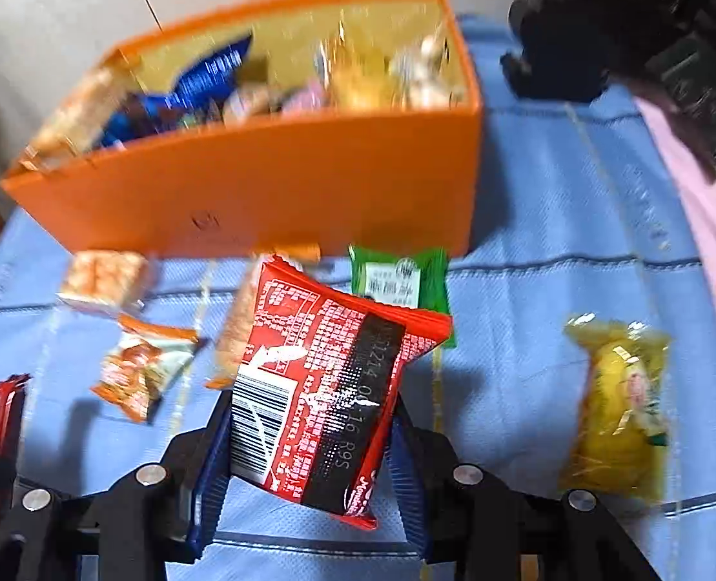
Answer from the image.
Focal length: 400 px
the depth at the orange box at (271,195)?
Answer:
21.6 centimetres.
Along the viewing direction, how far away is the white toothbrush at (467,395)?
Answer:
This image doesn't seem to have a white toothbrush in it.
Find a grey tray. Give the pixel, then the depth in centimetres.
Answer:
I don't see any grey tray in this image.
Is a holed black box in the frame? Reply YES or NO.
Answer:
NO.
